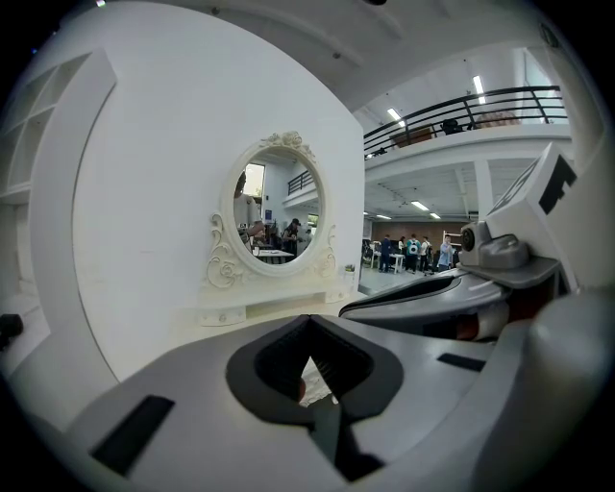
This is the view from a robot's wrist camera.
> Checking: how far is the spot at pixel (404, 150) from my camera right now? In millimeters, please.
Approximately 1917 mm.
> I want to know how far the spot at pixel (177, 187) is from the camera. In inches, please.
16.7 in from the camera.
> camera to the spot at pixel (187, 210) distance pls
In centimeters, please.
I'd estimate 45.7 cm.
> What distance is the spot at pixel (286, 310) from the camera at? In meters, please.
It's roughly 0.611 m from the lens.
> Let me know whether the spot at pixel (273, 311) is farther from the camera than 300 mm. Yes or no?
yes
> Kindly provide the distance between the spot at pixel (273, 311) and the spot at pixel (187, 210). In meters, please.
I get 0.543 m.
